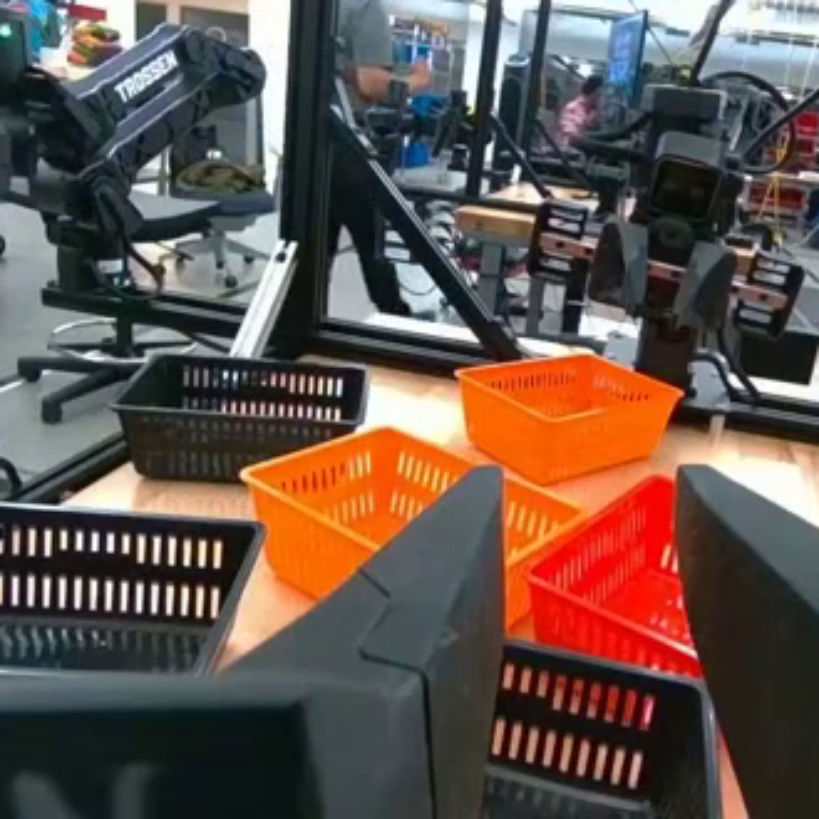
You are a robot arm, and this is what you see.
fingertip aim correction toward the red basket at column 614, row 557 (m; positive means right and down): 0.039, 0.189
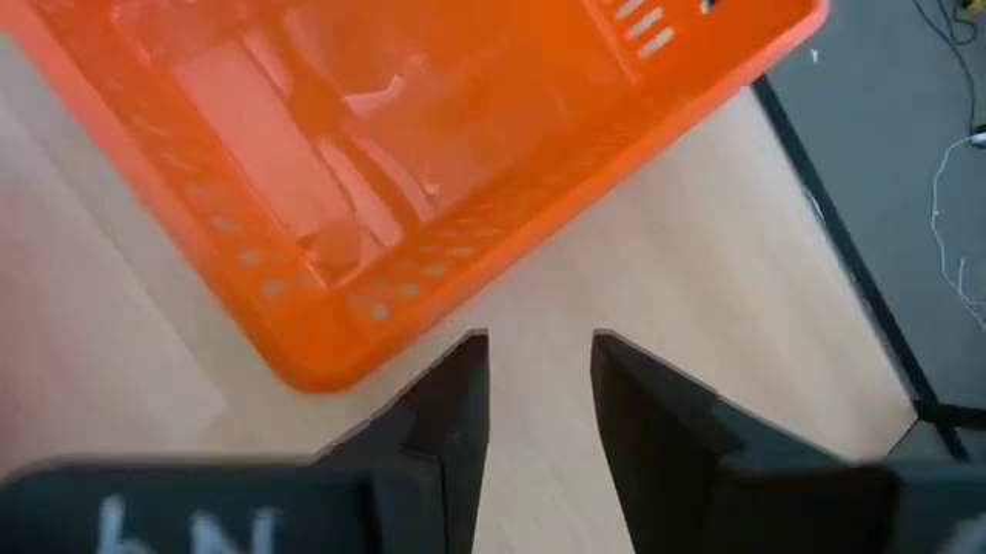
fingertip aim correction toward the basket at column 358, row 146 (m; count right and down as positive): -0.080, -0.028
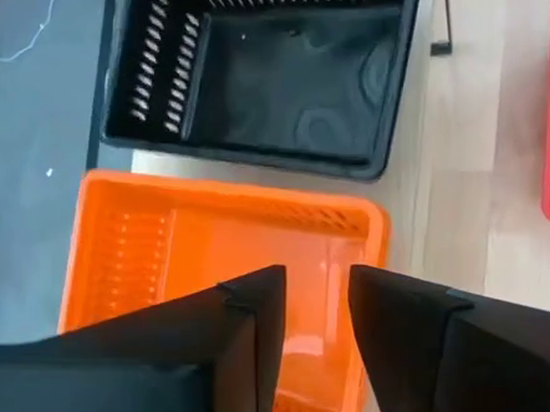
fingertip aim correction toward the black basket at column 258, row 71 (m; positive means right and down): -0.035, -0.054
